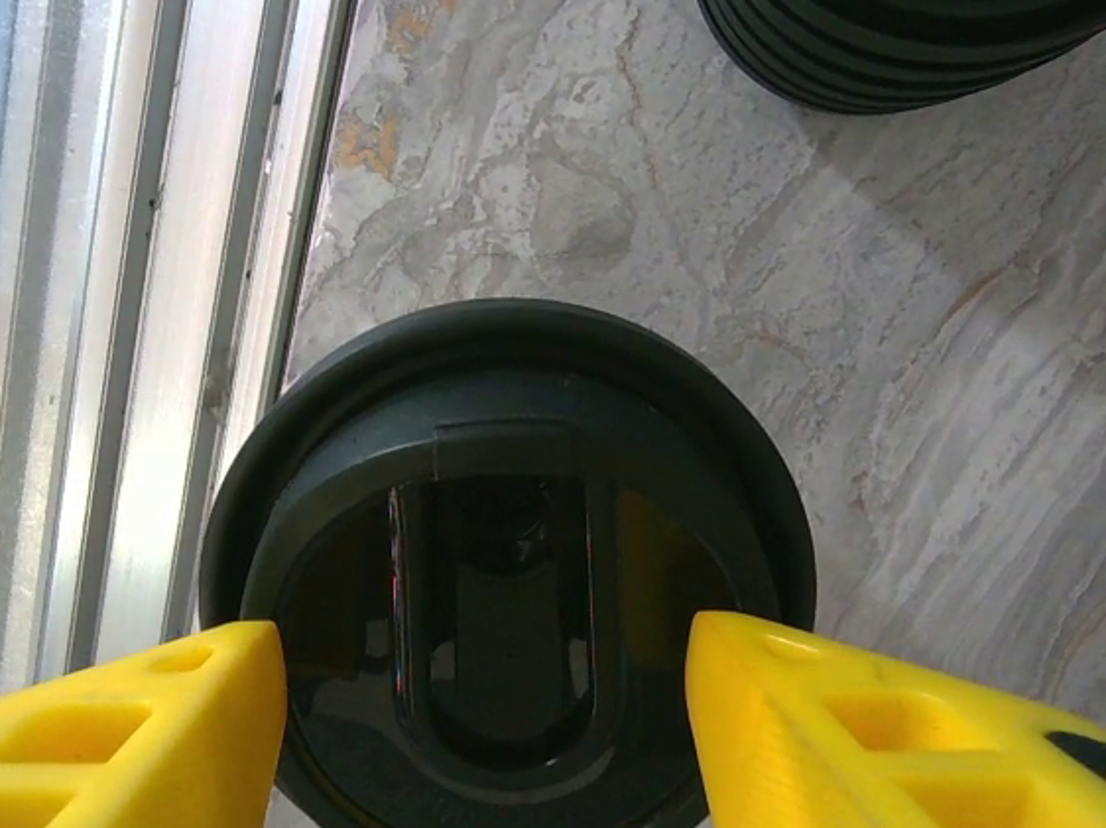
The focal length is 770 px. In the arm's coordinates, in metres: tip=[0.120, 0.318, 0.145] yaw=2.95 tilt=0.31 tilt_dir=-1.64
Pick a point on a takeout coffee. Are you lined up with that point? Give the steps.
Takeout coffee: at (506, 482)
Where the gripper would land: (488, 637)
Offset right in the image ≈ 0.003 m
Offset up in the image ≈ 0.021 m
Image right, in the arm's axes = (cos(yaw), sin(yaw)) = (cos(2.95), sin(2.95)) = (-0.982, 0.190)
Image up, in the arm's axes = (-sin(yaw), cos(yaw)) = (-0.190, -0.982)
Move = offset right × image right + offset up × image up = 0.003 × (-0.982, 0.190) + 0.021 × (-0.190, -0.982) = (-0.007, -0.020) m
Target = tip + move = (0.120, 0.318) + (-0.007, -0.020) = (0.113, 0.298) m
Distance to move = √((-0.007)² + (-0.020)²) = 0.021 m
Lined up (within 0.02 m)? 0.021 ≥ 0.02, so no
